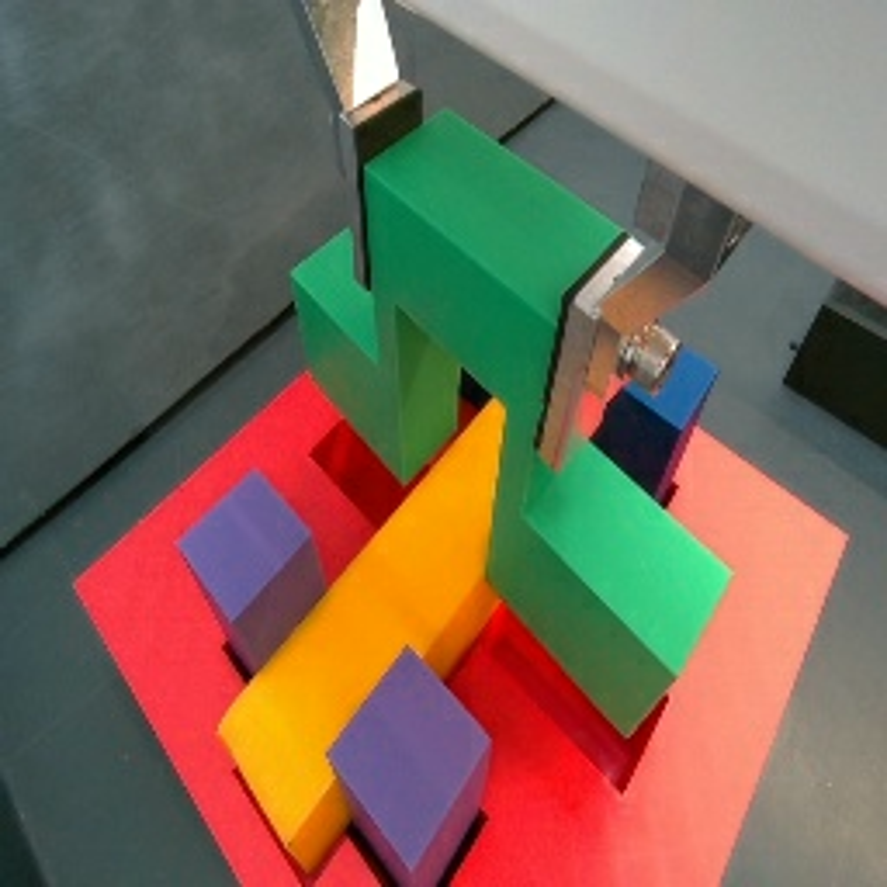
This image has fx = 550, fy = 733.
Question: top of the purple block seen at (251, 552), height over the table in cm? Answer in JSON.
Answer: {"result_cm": 10.9}

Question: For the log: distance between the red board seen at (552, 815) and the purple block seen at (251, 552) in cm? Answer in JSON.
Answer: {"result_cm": 11.7}

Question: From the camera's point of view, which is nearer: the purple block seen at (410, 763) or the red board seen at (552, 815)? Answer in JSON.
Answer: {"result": "purple block"}

